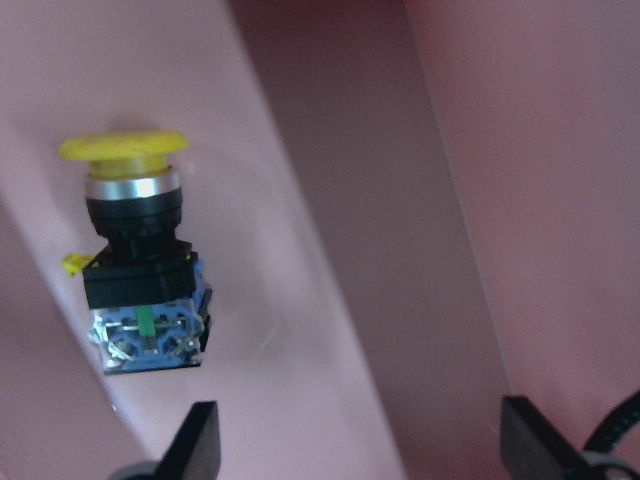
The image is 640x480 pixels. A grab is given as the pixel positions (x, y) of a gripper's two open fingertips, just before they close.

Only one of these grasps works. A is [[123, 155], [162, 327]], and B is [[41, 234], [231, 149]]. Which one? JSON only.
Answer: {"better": "B", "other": "too_narrow"}

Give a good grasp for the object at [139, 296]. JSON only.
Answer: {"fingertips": [[49, 250], [235, 240]]}

